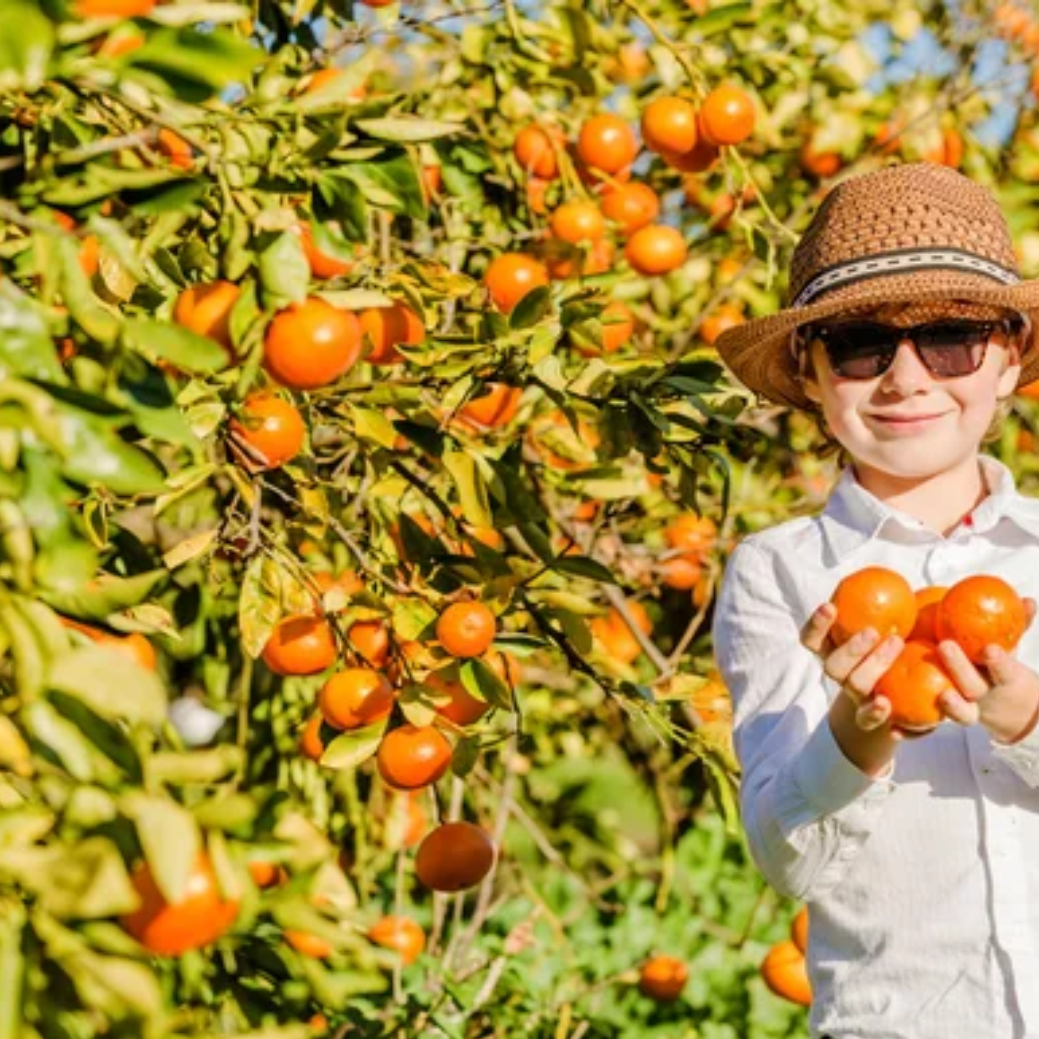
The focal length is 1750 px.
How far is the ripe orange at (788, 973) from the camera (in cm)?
227.9
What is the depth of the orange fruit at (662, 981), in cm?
266.7
